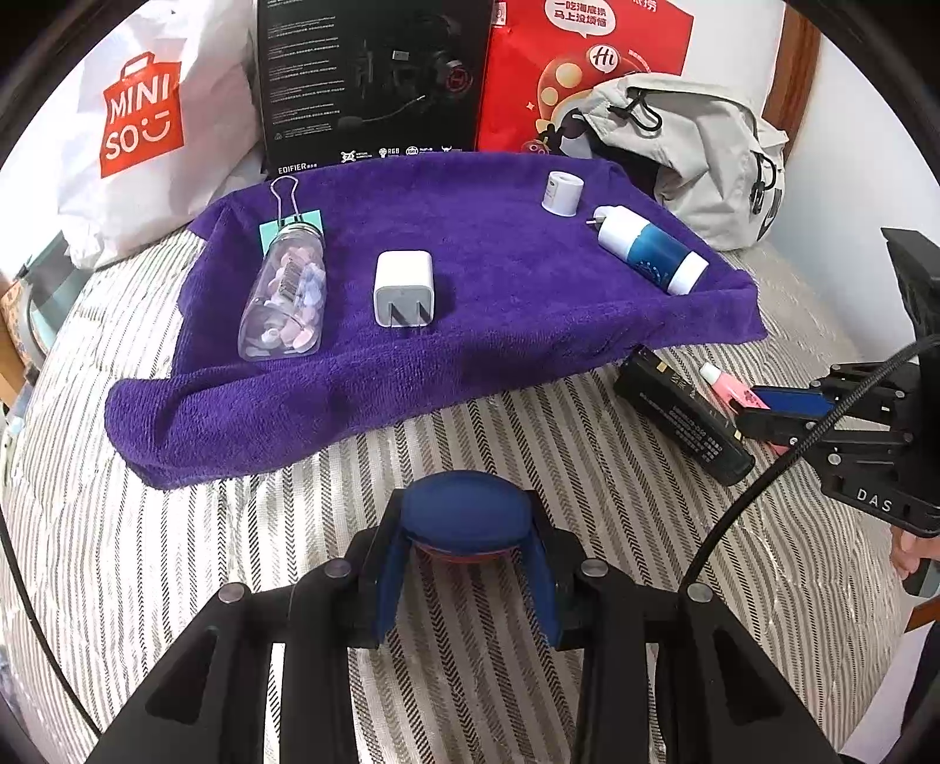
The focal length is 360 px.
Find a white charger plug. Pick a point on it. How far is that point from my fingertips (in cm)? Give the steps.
Where the fingertips would meet: at (463, 501), depth ≈ 13.1 cm
White charger plug: at (404, 288), depth ≈ 15.0 cm
Ahead = object depth - fingertip depth = 15.0 - 13.1 = 1.9 cm
Right of the fingertips ≈ -2.6 cm
Down from the fingertips ≈ -8.6 cm
Straight-line distance = sqrt(ahead^2 + right^2 + down^2) = sqrt(1.9^2 + (-2.6)^2 + (-8.6)^2) = 9.2 cm
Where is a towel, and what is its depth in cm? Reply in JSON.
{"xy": [500, 253], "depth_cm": 21.2}
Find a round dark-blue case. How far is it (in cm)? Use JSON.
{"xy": [467, 512], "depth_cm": 9.2}
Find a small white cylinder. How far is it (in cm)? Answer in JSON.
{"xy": [563, 193], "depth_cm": 23.9}
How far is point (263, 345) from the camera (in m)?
0.140
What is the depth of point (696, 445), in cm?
14.0
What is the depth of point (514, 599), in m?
0.110
